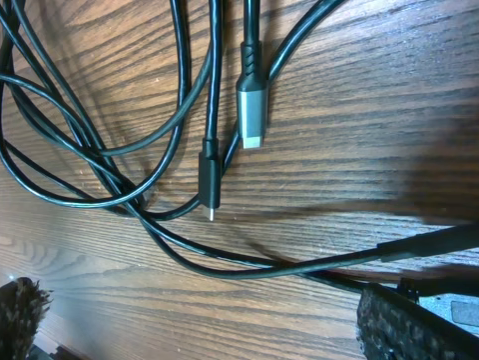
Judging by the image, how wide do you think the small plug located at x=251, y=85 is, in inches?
0.4 in
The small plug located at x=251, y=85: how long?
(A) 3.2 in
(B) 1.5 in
B
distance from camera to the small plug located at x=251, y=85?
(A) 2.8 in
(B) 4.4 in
B
